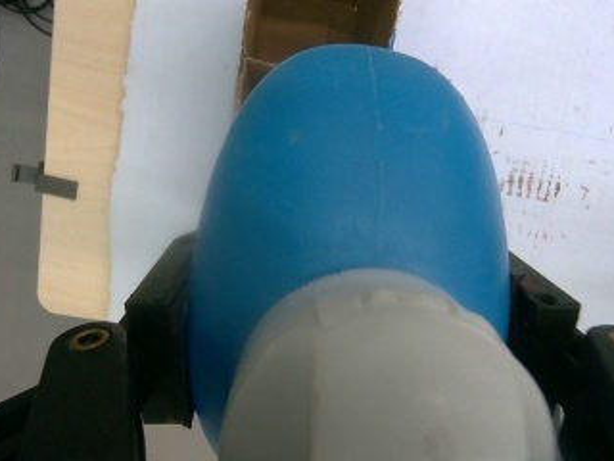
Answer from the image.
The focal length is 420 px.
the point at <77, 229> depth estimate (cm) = 46.3
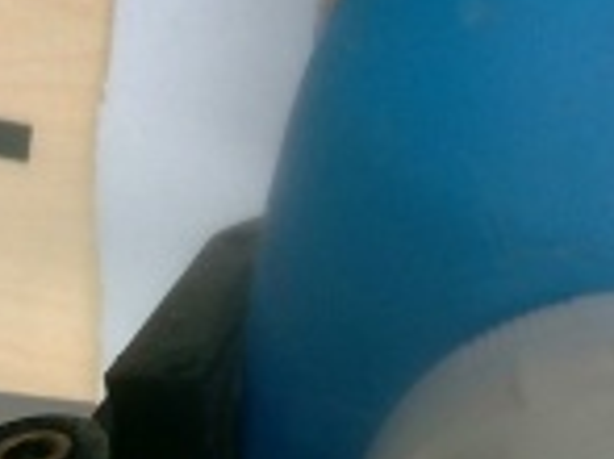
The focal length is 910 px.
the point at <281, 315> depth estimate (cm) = 7.7
